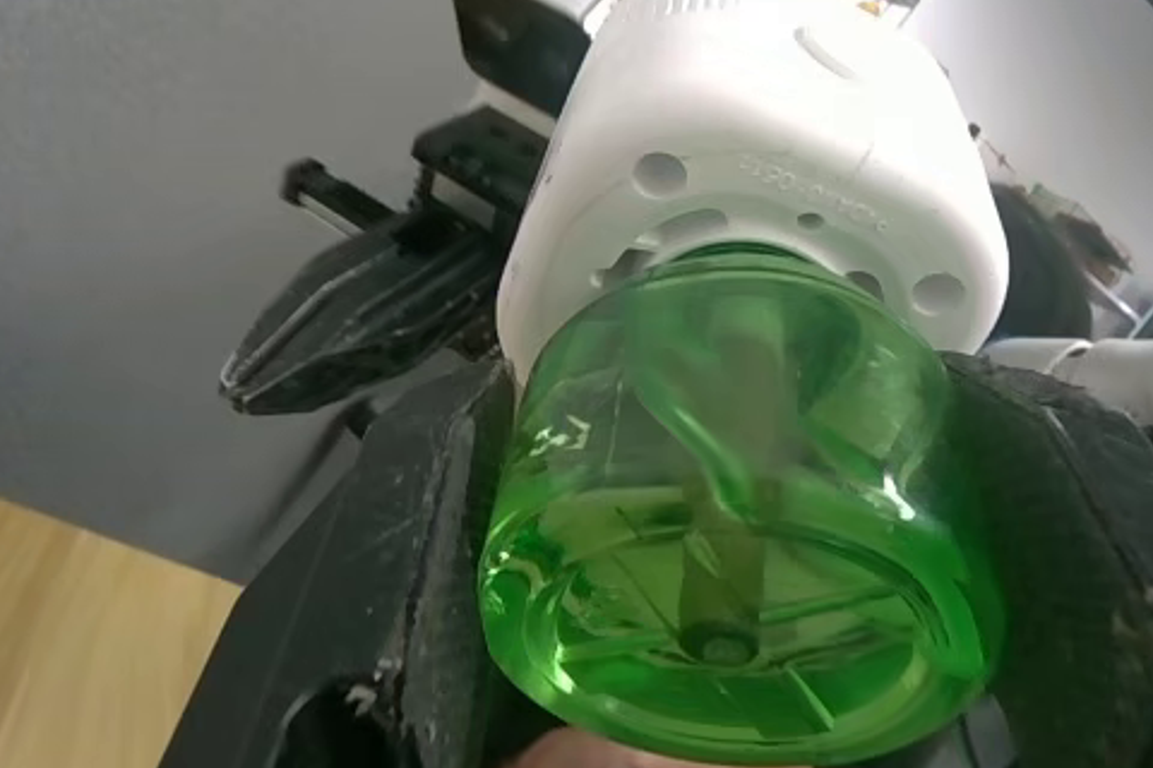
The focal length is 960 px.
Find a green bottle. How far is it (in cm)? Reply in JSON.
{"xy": [717, 538], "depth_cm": 7.4}
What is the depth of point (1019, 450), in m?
0.08
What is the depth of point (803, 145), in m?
0.10
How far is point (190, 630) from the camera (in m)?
0.48
